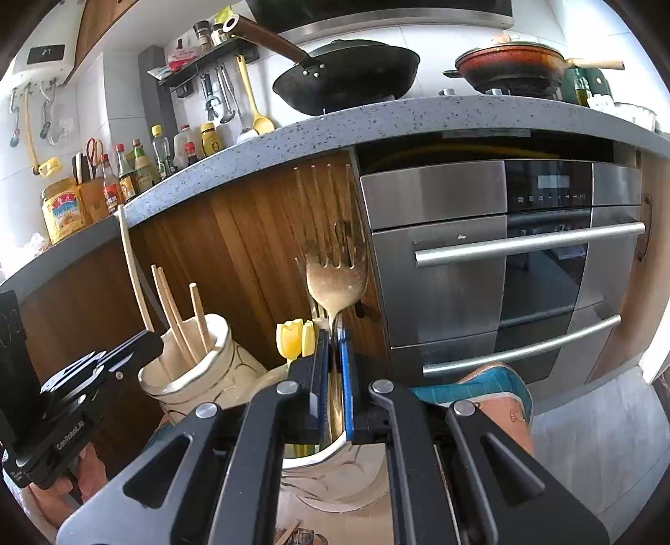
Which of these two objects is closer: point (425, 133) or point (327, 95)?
point (425, 133)

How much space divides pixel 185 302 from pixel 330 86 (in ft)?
1.71

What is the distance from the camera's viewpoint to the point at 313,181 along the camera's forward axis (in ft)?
1.05

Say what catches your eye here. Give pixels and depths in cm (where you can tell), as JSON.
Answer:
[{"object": "steel oven", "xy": [503, 260]}, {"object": "chopstick holder", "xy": [189, 377], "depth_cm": 12.7}, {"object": "grey counter", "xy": [377, 122], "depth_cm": 24.8}, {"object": "gold fork", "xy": [337, 281]}]

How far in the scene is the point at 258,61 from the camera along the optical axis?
0.67 metres

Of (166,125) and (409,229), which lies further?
(166,125)

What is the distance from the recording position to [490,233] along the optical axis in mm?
312

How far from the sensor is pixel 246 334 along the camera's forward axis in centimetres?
47.2

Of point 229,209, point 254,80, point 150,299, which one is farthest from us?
point 254,80

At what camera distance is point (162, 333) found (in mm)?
487

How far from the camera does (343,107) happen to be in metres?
0.48

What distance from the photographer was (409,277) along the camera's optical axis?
0.36 meters

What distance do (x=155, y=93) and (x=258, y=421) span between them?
47.32 inches

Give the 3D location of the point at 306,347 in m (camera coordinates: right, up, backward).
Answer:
(-0.015, -0.044, -0.152)

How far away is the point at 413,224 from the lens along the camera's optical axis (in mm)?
331

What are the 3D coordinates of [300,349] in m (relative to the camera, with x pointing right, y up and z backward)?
(-0.020, -0.047, -0.159)

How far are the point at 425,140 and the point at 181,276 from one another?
1.584 ft

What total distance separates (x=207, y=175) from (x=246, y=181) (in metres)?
0.06
